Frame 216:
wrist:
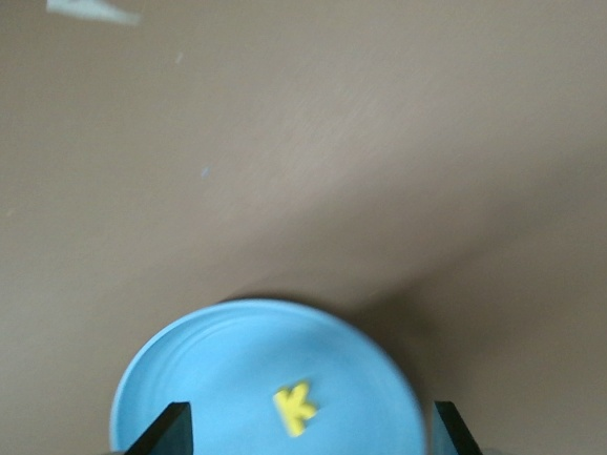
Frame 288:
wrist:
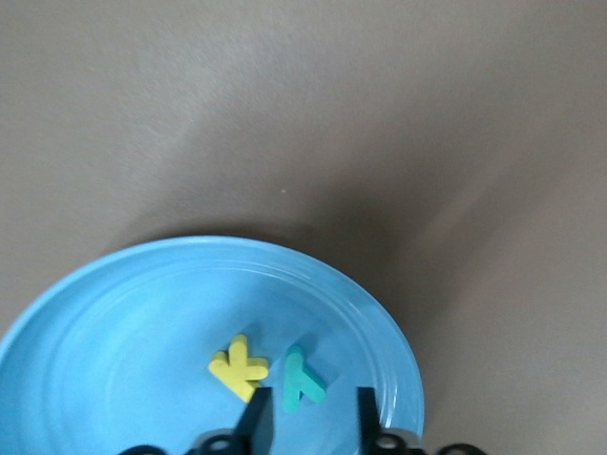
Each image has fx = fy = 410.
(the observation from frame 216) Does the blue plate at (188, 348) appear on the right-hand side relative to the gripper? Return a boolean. False
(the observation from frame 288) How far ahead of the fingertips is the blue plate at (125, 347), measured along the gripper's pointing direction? 2.9 cm
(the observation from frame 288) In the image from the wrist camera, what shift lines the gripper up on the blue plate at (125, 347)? 9.1 cm left and 1.7 cm up
